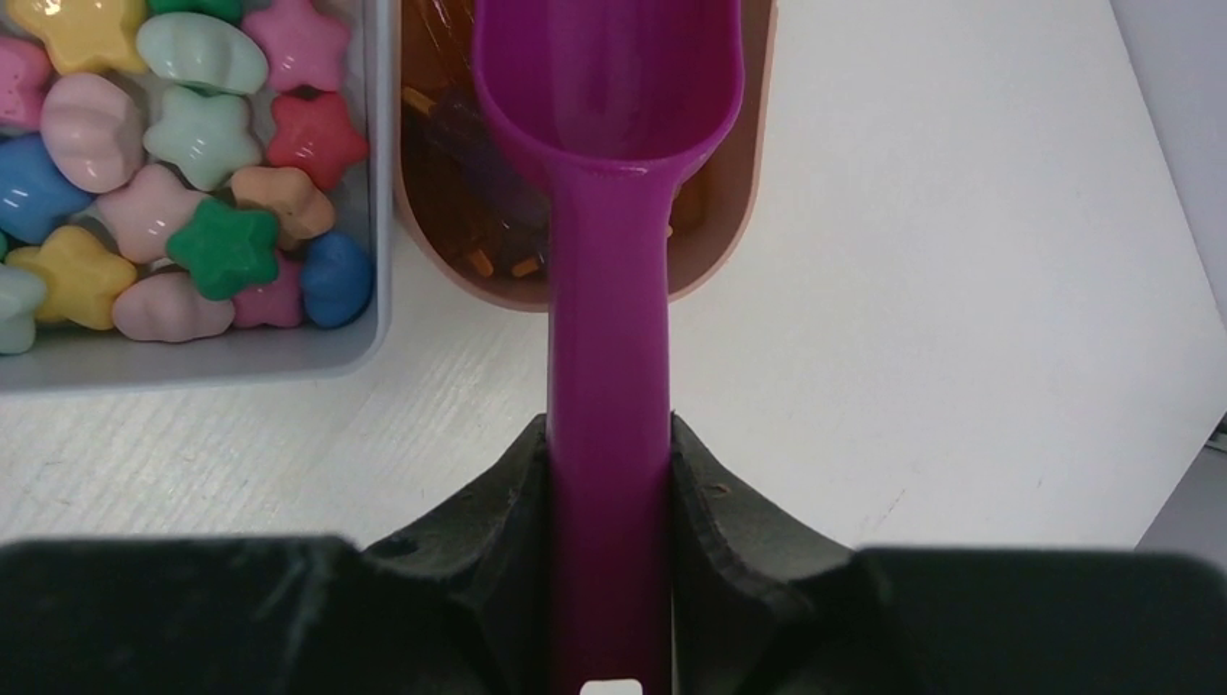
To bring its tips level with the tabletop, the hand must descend 0.07m.
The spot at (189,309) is 0.02m above the tabletop.
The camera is 0.20m above the tabletop.
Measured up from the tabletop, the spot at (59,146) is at 0.02m.
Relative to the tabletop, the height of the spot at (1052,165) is 0.00m.
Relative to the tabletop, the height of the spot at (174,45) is 0.02m.
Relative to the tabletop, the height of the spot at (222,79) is 0.02m.
